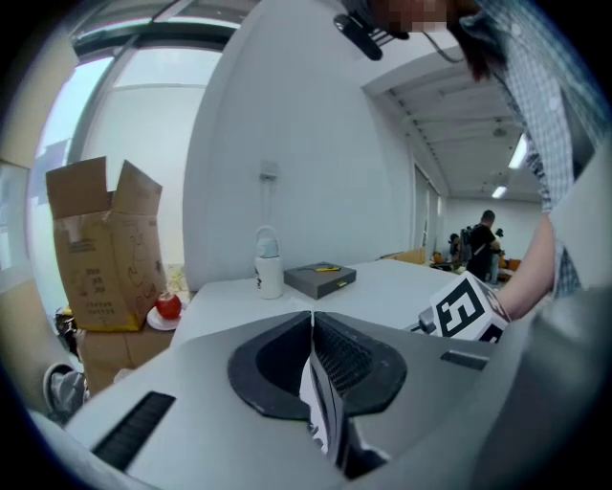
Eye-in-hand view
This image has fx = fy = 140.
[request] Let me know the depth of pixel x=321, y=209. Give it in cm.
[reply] The z-distance from the camera to pixel x=321, y=209 is 83.0 centimeters.
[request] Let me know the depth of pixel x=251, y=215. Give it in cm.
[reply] The z-distance from the camera to pixel x=251, y=215 is 62.4 centimeters.
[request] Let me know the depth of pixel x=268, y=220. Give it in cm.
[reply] The z-distance from the camera to pixel x=268, y=220 is 67.1 centimeters.
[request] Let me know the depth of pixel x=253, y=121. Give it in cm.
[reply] The z-distance from the camera to pixel x=253, y=121 is 54.6 centimeters.
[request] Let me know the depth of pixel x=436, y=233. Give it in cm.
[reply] The z-distance from the camera to pixel x=436, y=233 is 361.6 centimeters.
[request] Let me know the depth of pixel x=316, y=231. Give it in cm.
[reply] The z-distance from the camera to pixel x=316, y=231 is 83.0 centimeters.
